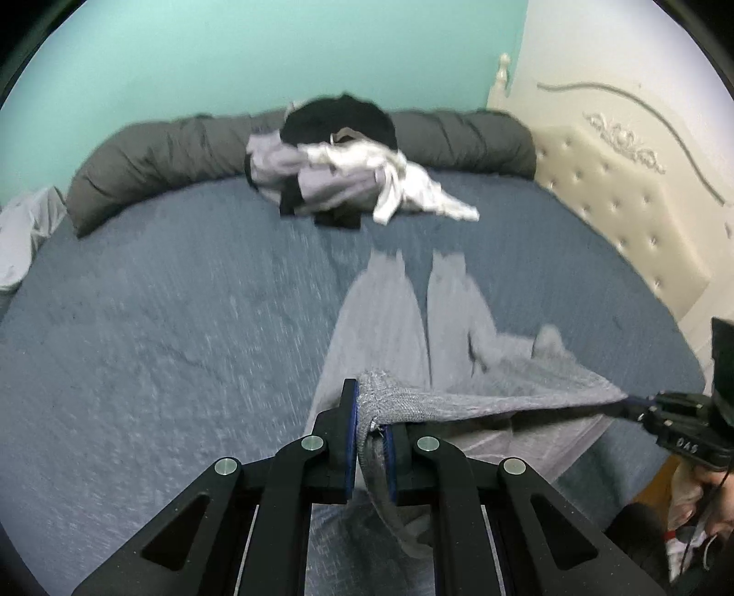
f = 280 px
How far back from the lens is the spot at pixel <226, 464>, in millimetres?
64 mm.
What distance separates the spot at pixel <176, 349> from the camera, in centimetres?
About 35.4 cm.
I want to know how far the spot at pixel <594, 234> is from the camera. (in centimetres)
The depth is 74.3 cm.
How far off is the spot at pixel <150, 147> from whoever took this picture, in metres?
Somewhere near 0.522 m.
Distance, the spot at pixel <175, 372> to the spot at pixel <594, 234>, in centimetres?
I'd say 121.7 cm.
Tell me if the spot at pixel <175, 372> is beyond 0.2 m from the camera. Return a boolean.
True
